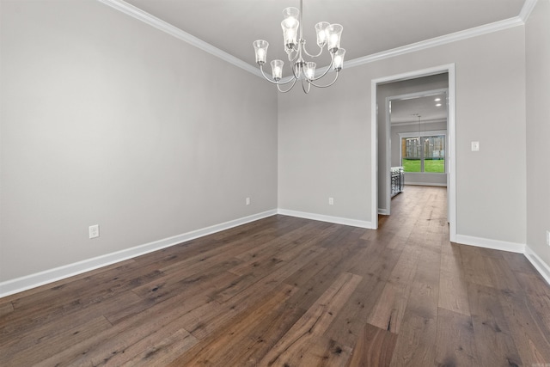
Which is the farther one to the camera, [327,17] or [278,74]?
[327,17]

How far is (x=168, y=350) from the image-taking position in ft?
4.41

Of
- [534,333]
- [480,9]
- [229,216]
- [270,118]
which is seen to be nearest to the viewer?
[534,333]

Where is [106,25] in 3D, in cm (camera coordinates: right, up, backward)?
(-164, 153, -239)

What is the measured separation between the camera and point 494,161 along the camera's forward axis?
2.89 metres

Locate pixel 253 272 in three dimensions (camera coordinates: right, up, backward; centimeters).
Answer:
(-20, -83, -230)

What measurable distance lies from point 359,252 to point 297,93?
3031 mm

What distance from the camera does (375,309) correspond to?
5.61 feet

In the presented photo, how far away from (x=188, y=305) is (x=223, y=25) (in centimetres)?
292

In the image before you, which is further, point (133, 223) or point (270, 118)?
point (270, 118)

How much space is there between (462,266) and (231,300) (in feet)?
7.31

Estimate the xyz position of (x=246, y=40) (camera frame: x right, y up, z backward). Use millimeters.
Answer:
(-376, 1864, -3227)

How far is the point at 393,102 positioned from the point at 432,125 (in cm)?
445

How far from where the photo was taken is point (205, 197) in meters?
3.46

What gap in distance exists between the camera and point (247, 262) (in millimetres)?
2539

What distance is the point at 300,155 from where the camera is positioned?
4531mm

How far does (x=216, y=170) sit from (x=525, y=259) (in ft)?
12.2

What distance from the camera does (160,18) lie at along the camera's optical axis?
2740 millimetres

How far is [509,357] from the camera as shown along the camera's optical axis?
1.27 meters

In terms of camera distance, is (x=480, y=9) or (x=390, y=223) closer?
(x=480, y=9)

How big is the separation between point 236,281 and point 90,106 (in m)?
2.11

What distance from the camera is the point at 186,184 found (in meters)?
3.21

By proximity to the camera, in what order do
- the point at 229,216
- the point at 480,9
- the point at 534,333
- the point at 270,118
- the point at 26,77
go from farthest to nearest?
the point at 270,118
the point at 229,216
the point at 480,9
the point at 26,77
the point at 534,333
